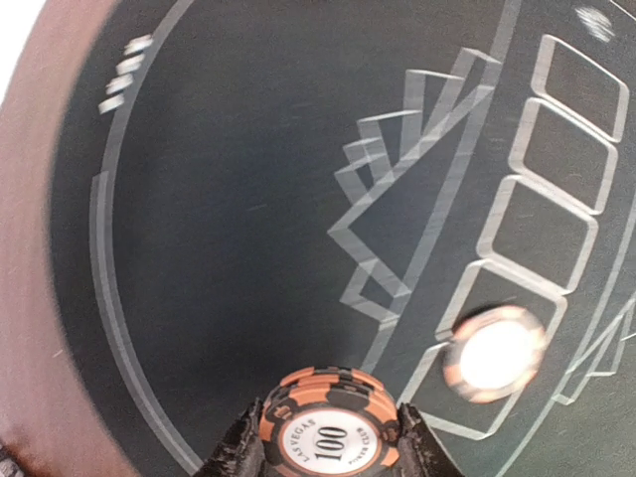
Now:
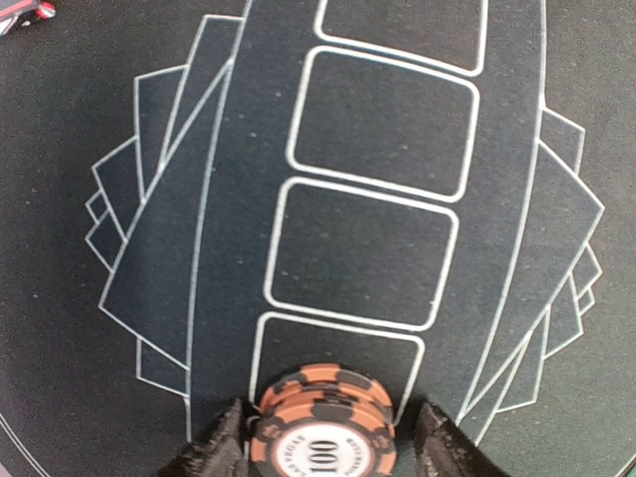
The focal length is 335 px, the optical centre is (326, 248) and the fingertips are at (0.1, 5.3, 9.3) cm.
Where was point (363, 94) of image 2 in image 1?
[558, 136]
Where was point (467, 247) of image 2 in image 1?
[598, 246]
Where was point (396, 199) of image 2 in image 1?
[566, 204]
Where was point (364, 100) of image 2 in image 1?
[558, 140]
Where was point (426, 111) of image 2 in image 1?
[588, 156]
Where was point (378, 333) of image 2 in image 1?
[542, 289]
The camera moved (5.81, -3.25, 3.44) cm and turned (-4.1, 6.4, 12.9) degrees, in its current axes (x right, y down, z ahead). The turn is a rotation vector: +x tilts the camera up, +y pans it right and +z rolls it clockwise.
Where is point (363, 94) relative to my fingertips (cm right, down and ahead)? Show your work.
In image 1: (558, 136)
Lens distortion: too large to triangulate
Depth ≈ 7.8 cm
Right of the camera ≈ 0.9 cm
Down from the camera ≈ -3.9 cm
Offset = (right, down, depth) - fingertips = (0.9, -3.9, 7.8) - (0.1, 5.3, 9.3) = (0.8, -9.2, -1.5) cm
Between the fingers? no
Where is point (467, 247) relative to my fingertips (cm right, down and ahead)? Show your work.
In image 1: (598, 246)
Lens distortion: too large to triangulate
Depth ≈ 8.4 cm
Right of the camera ≈ 3.8 cm
Down from the camera ≈ 0.0 cm
Offset = (right, down, depth) - fingertips = (3.8, 0.0, 8.4) - (0.1, 5.3, 9.3) = (3.7, -5.3, -0.9) cm
Between the fingers? no
